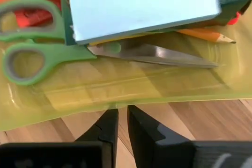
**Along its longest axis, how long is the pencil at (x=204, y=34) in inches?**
Approx. 1.6 inches.

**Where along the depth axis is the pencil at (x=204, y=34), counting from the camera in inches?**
Approx. 4.5 inches.

